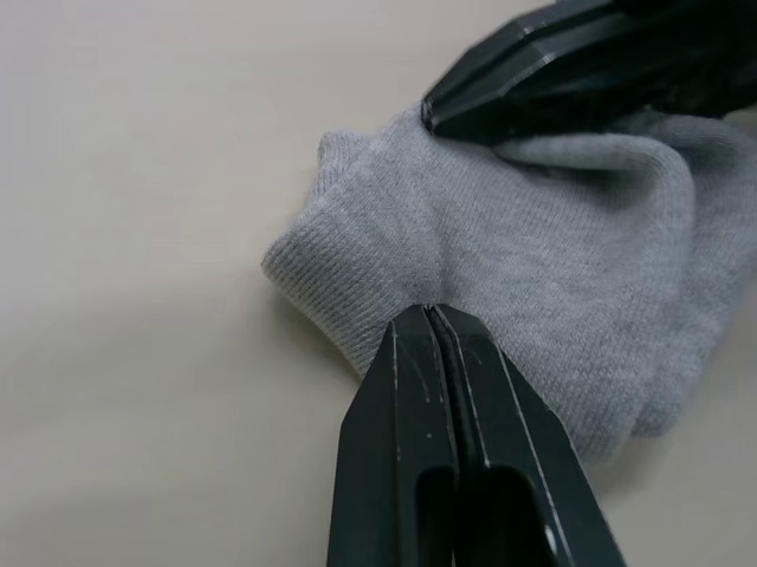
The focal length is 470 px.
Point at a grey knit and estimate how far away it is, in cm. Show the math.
Position in the image: (600, 251)
Edge pixels: (321, 167), (727, 317)
Size in the image = sqrt((727 - 321)^2 + (317 - 167)^2) = 433 px
True size: about 9.3 cm
Depth = focal length * true size / size in the image = 470 * 9.3 / 433 = 10.1 cm
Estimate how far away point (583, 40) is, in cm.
10.7
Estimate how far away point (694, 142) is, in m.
0.120
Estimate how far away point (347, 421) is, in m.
0.067
